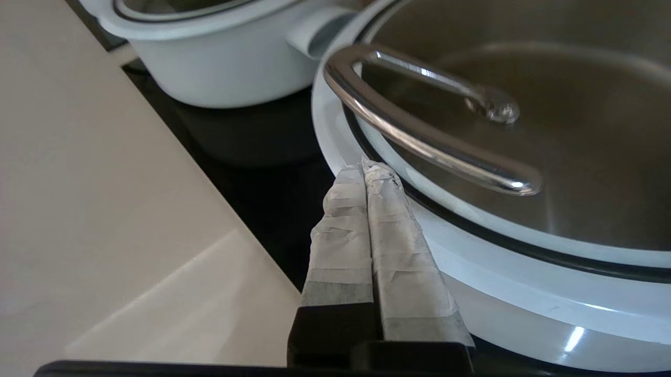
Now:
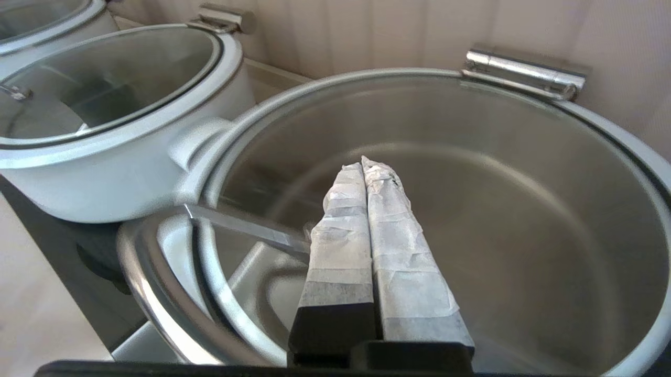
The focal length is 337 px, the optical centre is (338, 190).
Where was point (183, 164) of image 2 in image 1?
[304, 49]
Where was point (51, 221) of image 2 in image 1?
[171, 106]
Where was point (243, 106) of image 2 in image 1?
[354, 1]
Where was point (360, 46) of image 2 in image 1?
out of view
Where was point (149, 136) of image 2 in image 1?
[271, 17]
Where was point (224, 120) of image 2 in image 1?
[339, 10]
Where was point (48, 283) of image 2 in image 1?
[175, 154]
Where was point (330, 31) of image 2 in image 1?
out of view
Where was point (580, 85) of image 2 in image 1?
out of view
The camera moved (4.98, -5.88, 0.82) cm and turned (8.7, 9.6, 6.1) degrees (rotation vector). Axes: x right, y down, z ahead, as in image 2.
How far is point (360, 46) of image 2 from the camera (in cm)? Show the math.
In image 1: out of view, so can't triangulate
Depth ≈ 46.2 cm
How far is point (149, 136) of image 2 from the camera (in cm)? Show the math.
In image 1: (271, 17)
Lens distortion: small
Without the rotation = (271, 17) rotated by (-8.7, -9.6, -6.1) degrees = (200, 81)
Disparity in y = 81 − 136 = -55 px
Pixels from centre = 81 − 190 = -109 px
Depth = (focal length × move down − pixels from centre × move ahead) / disparity = (337 × (-5.88) − (-109) × 0.82) / (-55) = (-1981.56 − (-89.38)) / (-55) = -1892.18 / (-55) = 34.4 cm
